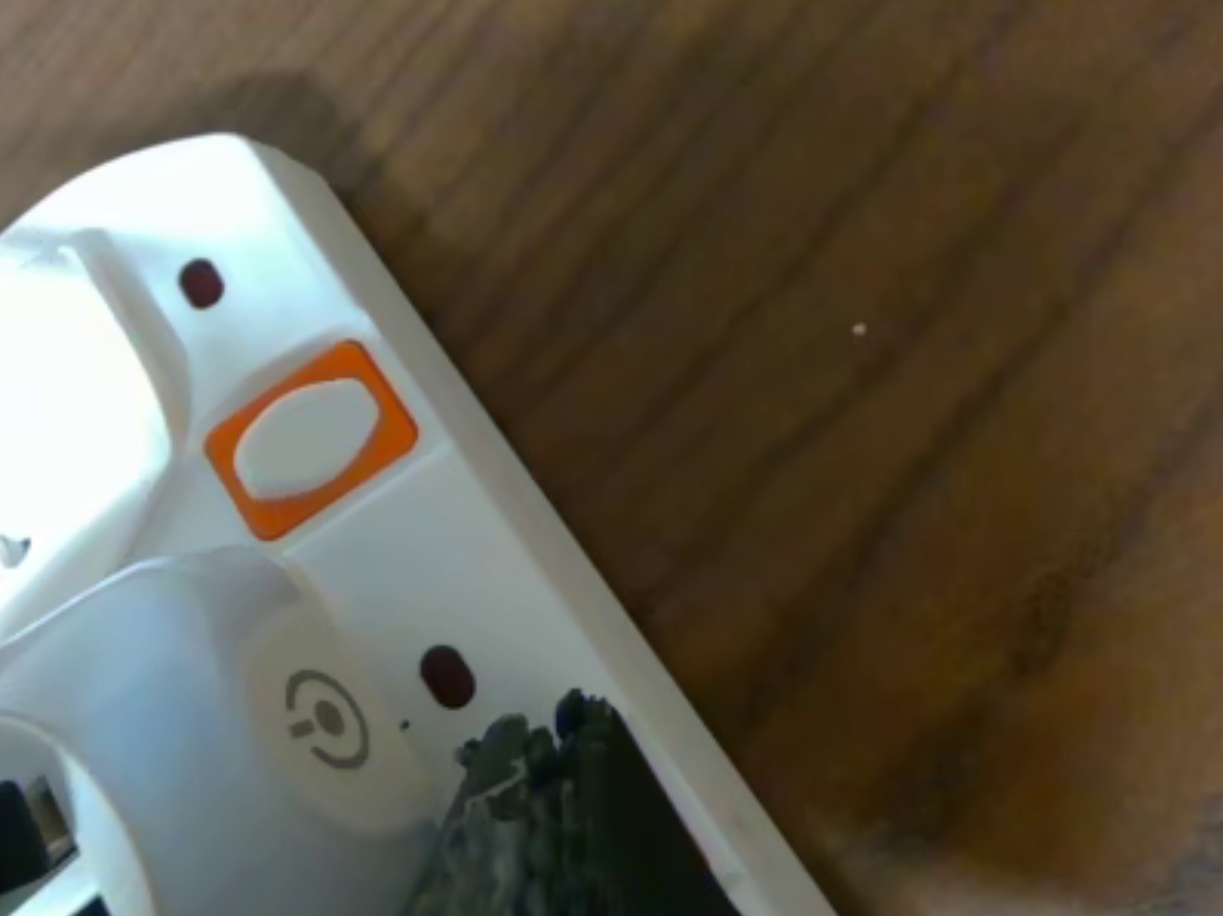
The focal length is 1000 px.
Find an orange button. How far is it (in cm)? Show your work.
Position in the image: (275, 508)
Endpoints: (230, 493), (389, 387)
Size in the image = √((389 - 230)² + (493 - 387)²) = 191 px
True size ≈ 2.2 cm
Distance = focal length · true size / size in the image = 1000 · 2.2 / 191 = 11.5 cm
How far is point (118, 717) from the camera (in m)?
0.077
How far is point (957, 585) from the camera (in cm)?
10.5
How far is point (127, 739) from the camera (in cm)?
7.6
